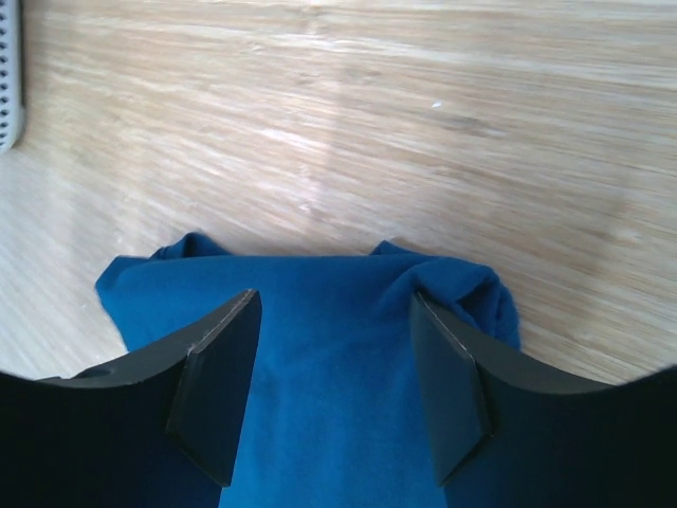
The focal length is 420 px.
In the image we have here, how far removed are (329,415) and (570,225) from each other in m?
0.124

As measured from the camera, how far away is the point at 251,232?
0.221 m

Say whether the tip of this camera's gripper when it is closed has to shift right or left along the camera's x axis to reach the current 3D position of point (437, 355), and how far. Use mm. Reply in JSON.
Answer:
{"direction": "right", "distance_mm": 29}

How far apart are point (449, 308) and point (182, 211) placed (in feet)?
0.602

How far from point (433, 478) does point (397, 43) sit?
0.168 meters

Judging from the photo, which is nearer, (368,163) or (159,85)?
(368,163)

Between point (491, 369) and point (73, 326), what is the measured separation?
1.341ft

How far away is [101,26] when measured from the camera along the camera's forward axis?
0.946 feet

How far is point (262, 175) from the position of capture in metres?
0.211

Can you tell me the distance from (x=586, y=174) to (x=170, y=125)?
22.6 cm

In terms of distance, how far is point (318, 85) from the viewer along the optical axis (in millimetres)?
184

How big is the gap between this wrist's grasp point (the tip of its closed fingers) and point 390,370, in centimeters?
4.0

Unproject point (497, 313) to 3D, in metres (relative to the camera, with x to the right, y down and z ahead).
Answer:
(0.054, 0.021, 0.142)

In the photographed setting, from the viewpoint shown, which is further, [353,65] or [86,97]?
[86,97]

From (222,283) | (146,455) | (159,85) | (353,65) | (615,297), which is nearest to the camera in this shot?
(146,455)

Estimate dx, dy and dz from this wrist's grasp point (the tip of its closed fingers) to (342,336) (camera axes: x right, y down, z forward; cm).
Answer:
(0.4, 1.6, 2.3)

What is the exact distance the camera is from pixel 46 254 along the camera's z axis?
0.397 m

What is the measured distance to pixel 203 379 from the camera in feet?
0.301

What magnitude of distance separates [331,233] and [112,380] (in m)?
0.130

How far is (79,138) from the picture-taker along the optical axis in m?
0.327

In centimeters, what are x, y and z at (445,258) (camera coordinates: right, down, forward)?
(3.9, 0.2, 15.3)

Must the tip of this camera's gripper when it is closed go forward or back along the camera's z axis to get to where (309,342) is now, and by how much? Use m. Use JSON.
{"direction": "forward", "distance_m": 0.031}

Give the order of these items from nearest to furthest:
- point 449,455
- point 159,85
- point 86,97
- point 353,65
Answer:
point 449,455
point 353,65
point 159,85
point 86,97

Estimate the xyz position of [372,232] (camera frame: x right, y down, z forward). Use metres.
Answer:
(0.014, -0.009, 0.176)

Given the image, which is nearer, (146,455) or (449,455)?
(146,455)

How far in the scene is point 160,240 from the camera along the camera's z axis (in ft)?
0.901

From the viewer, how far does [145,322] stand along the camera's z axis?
22.0cm
